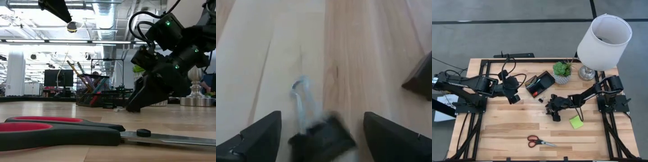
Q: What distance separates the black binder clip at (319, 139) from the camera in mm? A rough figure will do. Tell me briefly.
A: Around 95 mm.
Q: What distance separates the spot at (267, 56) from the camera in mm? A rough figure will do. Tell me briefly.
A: Around 137 mm.
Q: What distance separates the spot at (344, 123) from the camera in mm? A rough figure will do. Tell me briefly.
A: Around 113 mm.
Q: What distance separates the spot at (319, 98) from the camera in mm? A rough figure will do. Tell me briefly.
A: Around 121 mm.
